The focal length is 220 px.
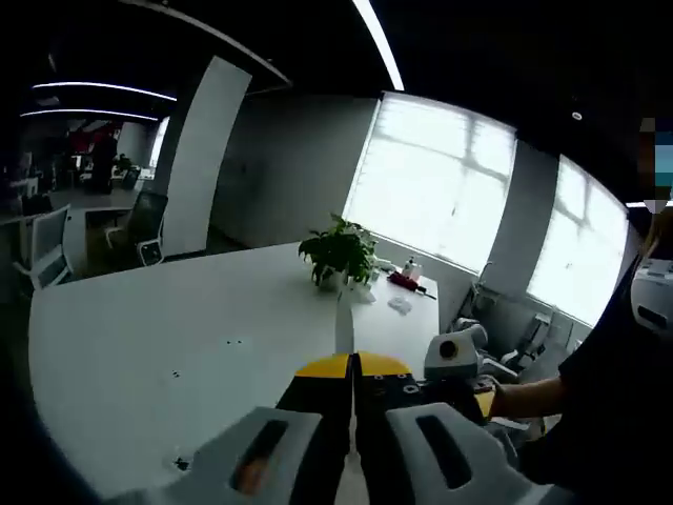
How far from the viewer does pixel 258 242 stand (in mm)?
3098

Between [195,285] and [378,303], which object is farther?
[378,303]

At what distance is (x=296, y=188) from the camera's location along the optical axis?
9.156 feet

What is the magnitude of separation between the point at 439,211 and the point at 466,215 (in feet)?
1.052

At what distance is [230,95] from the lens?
6.742ft

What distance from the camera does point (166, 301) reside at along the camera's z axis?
0.580 m

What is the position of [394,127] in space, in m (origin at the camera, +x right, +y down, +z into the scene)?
(0.652, -1.501, 2.313)

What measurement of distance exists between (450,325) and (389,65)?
109.78 inches

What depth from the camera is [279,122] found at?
109.96 inches

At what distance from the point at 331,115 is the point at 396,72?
3.793ft

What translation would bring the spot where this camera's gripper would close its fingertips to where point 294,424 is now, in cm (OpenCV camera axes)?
(-1.0, -0.1, -7.6)

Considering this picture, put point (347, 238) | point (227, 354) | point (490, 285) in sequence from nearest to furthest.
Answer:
point (227, 354) < point (347, 238) < point (490, 285)

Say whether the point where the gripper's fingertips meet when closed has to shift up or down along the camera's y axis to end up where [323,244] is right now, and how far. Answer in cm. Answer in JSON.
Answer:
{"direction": "up", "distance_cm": 9.0}

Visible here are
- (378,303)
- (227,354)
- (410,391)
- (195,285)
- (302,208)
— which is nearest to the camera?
(410,391)

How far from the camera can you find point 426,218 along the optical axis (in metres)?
2.330

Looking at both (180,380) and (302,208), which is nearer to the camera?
(180,380)

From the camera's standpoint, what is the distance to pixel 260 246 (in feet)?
10.141

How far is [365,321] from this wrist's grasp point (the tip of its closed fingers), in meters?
0.831

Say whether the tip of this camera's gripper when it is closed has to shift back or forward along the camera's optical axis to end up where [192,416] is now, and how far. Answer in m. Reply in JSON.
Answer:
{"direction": "forward", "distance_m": 0.160}

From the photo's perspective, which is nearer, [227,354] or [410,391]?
[410,391]

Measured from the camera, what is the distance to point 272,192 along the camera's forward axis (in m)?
2.914

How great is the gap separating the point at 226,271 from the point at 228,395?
2.197 ft

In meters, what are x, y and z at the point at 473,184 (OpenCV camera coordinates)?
(1.474, -0.755, 2.060)

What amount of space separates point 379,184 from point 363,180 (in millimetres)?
203

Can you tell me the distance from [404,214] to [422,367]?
198.1cm

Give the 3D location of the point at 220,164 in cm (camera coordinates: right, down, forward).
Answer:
(-159.1, -116.7, 246.6)

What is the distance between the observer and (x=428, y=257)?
2302 mm
